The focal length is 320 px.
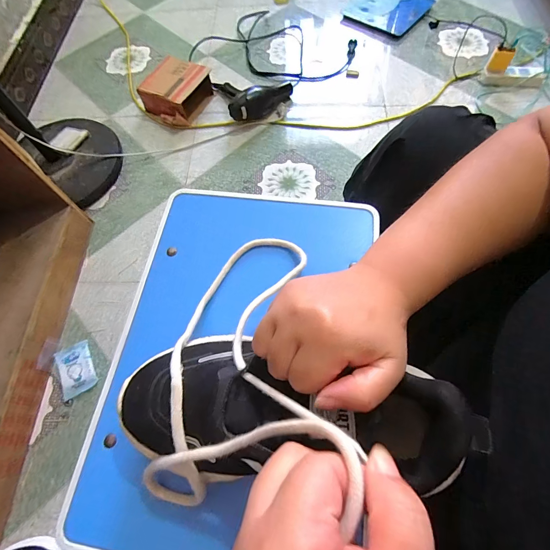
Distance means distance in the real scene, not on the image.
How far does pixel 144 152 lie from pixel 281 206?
82.9 centimetres

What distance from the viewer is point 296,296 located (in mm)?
203

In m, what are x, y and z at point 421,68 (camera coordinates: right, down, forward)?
(0.505, -0.713, 1.113)

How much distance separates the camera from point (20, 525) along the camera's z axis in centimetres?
62.5

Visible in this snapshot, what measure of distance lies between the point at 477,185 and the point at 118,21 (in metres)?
1.72

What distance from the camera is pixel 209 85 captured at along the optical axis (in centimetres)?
108.3

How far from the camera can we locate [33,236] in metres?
0.78

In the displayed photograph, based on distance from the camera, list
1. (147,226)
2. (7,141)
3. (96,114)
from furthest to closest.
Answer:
(96,114)
(147,226)
(7,141)

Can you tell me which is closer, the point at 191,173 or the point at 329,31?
the point at 191,173

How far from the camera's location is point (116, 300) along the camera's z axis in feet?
2.68

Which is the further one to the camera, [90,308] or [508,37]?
[508,37]

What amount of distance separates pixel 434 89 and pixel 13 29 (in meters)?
1.44

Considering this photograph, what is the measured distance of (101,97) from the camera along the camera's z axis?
1.16 m

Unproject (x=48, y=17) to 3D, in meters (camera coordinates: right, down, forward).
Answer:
(-0.877, -0.999, 1.252)

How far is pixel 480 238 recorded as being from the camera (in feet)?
0.78

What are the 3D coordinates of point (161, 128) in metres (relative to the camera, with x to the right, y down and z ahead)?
(-0.369, -0.478, 1.052)

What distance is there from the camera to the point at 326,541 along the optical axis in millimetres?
106

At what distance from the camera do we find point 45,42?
4.037 ft

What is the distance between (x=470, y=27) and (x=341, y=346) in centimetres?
148.2

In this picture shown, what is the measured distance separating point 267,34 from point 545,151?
132.9cm

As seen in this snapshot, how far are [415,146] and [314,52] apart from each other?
3.409 feet

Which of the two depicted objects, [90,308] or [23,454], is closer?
[23,454]

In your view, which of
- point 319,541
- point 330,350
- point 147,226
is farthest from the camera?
point 147,226
